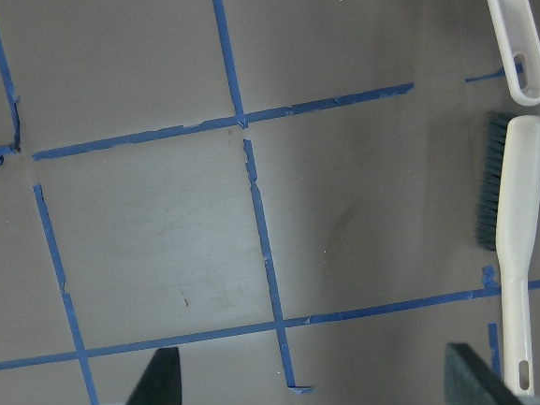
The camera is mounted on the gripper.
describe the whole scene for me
A grey surface is marked with strips of blue tape that form a rough grid. On the right is a white-handled brush with dark bristles, and part of another white object with a slot in its end shows at the top right corner. Two dark, blurry gripper tips poke in at the bottom edge.
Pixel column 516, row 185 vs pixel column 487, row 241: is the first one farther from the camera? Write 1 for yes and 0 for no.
0
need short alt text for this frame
White-handled brush on a grey surface with blue tape lines
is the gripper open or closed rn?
Open, tips wide apart
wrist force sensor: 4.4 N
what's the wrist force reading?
The wrist force sensor reads 4.4 N.
